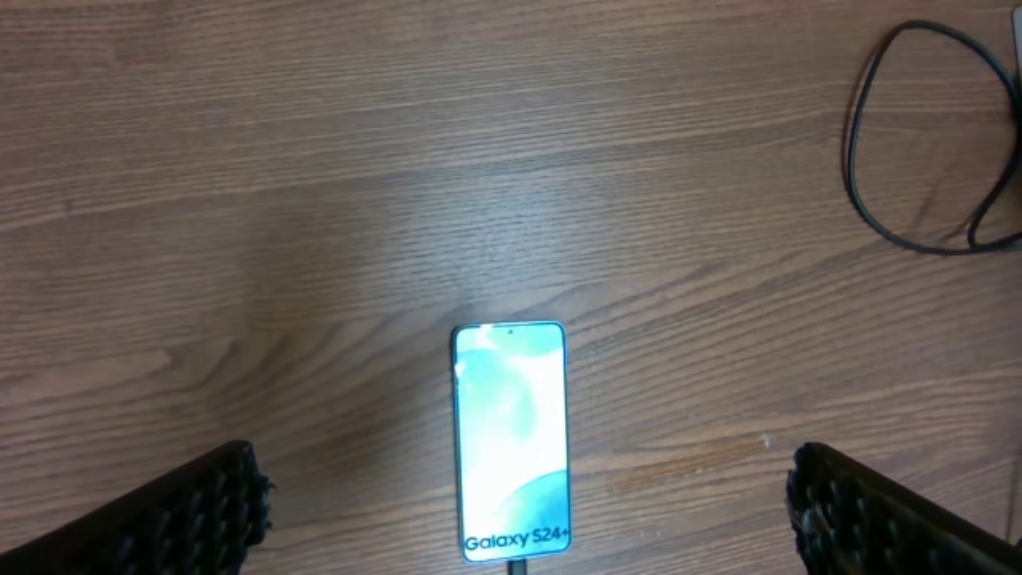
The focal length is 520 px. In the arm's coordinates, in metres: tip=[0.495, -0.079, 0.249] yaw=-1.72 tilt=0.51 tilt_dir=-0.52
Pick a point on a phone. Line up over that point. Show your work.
Phone: at (508, 353)
Spot straight below the gripper: (432, 346)
Error right in the picture ≈ 0.048 m
Error up in the picture ≈ -0.004 m
Picture right, in the arm's axes = (cos(yaw), sin(yaw)) = (cos(-1.72), sin(-1.72)) = (-0.149, -0.989)
Picture up, in the arm's axes = (-sin(yaw), cos(yaw)) = (0.989, -0.149)
Move = error right × picture right + error up × picture up = 0.048 × (-0.149, -0.989) + (-0.004) × (0.989, -0.149) = (-0.011, -0.047) m
New position = tip + move = (0.495, -0.079) + (-0.011, -0.047) = (0.484, -0.126) m
Distance to move = √((-0.011)² + (-0.047)²) = 0.048 m
Lined up to begin with (within 0.02 m)? 0.048 ≥ 0.02, so no
